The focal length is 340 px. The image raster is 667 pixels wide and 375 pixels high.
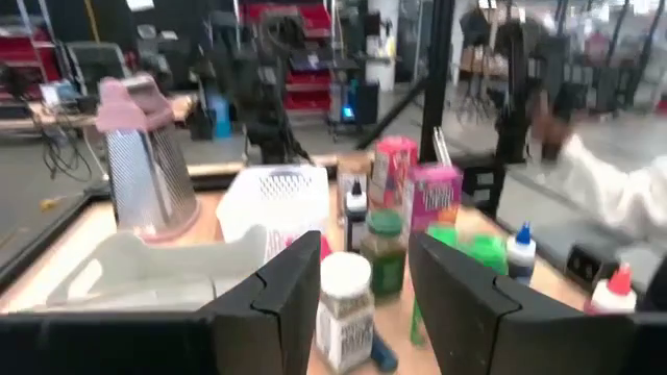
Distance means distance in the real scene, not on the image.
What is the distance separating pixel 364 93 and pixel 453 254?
457.4 centimetres

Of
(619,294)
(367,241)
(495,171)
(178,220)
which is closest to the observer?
(619,294)

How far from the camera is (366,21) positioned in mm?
4501

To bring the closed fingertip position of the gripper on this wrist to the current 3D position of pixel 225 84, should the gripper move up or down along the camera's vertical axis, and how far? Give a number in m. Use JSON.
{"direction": "up", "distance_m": 0.167}

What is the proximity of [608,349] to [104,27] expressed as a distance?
5.137m

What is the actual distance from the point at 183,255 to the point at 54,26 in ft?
16.042

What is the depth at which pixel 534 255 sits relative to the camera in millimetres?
359

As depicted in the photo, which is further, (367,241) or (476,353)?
(367,241)

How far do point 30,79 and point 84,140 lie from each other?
0.864 m

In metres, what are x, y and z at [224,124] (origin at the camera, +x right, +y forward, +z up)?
(-1.347, 4.063, 0.798)

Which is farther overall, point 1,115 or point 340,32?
point 340,32

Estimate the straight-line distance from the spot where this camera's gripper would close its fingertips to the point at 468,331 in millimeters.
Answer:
45

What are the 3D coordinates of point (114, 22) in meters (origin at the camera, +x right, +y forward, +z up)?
(-2.619, 3.933, 1.984)

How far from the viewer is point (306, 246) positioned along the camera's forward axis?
93 mm

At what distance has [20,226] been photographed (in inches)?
90.61

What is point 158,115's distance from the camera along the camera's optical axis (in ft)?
1.756

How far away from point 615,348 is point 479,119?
5.383 m

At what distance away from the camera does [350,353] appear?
1.024ft

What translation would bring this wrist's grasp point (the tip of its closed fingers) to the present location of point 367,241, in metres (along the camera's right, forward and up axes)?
(0.026, 0.283, -0.040)

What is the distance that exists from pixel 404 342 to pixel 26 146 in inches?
204.77

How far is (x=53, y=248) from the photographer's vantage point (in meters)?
0.518

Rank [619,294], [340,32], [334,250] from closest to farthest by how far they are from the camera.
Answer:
1. [619,294]
2. [334,250]
3. [340,32]

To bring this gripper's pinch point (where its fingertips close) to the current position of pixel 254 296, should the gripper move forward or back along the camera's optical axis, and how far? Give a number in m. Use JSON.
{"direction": "back", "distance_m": 0.044}

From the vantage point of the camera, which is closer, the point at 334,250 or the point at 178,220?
the point at 334,250

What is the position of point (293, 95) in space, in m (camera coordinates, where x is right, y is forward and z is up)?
(-0.602, 4.732, 1.337)

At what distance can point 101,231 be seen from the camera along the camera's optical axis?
1.855 feet

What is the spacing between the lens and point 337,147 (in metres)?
4.054
